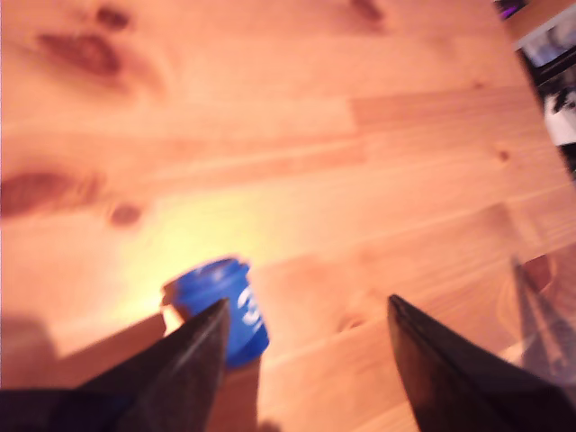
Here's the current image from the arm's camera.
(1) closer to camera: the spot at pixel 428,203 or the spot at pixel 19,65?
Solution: the spot at pixel 19,65
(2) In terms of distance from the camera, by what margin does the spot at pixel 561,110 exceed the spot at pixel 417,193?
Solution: about 31.8 in
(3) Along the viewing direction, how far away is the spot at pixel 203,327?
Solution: about 4.3 in
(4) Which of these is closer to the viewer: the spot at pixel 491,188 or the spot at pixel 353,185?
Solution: the spot at pixel 353,185
